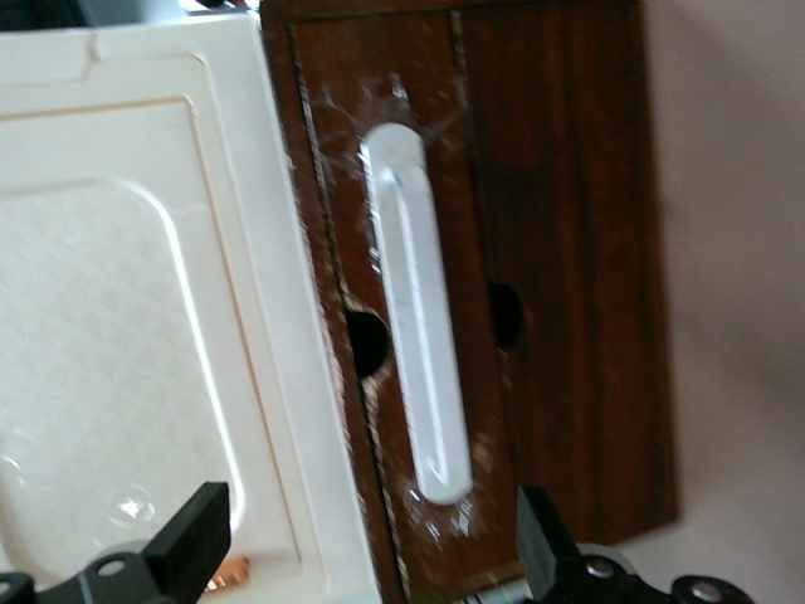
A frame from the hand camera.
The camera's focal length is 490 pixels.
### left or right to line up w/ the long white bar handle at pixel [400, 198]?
Right

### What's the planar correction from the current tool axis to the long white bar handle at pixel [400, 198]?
Right 0.010 meters, then up 0.092 meters

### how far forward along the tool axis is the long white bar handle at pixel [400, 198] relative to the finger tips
Approx. 0.075 meters

